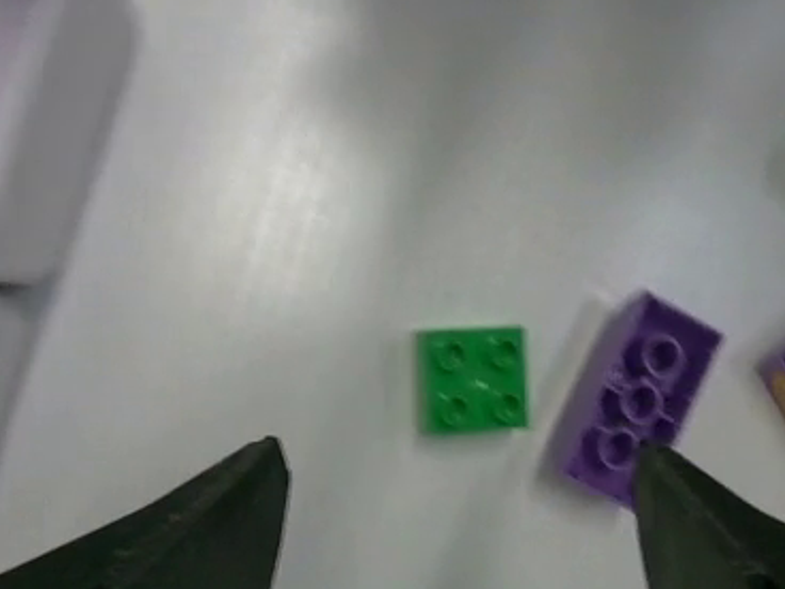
Q1. To approach the purple lego at pixel (649,363), should a gripper at the image's centre head right or left in the picture?
A1. right

Q2. Moving a pointer leftward across the image, is the green lego at pixel (474,374) reached after the purple lego at pixel (649,363)?
A2. yes

